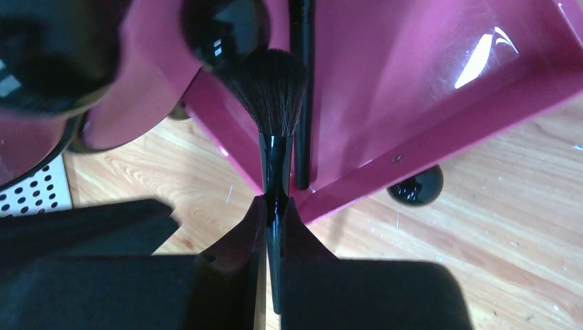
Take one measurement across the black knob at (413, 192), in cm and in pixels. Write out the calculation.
Actual size ≈ 2.5 cm
Edge pixels: (397, 200), (443, 179)
Apparent size = sqrt((443 - 397)^2 + (200 - 179)^2) = 51 px
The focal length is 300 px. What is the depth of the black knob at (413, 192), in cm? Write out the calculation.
Distance = focal length * actual size / apparent size = 300 * 2.5 / 51 = 14.7 cm
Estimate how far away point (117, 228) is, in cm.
9.3
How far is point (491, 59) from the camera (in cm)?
14.2
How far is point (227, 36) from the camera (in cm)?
9.4
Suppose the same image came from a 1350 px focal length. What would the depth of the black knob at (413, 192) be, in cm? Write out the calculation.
Distance = focal length * actual size / apparent size = 1350 * 2.5 / 51 = 66.2 cm
